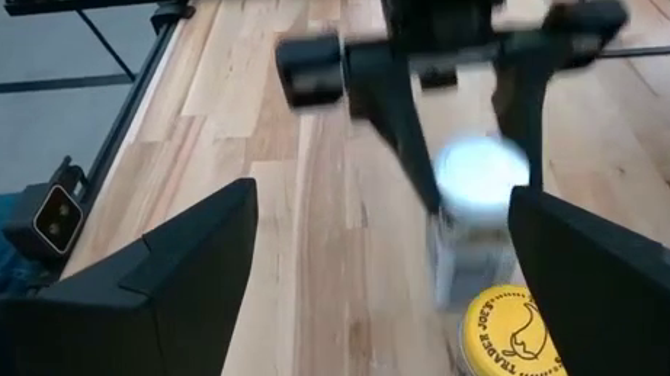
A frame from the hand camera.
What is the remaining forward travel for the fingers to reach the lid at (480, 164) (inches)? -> About 4.2 inches, forward only.
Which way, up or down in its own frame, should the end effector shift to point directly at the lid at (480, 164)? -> It's down.
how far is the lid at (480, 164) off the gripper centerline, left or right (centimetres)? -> Around 5.6 centimetres to the right.
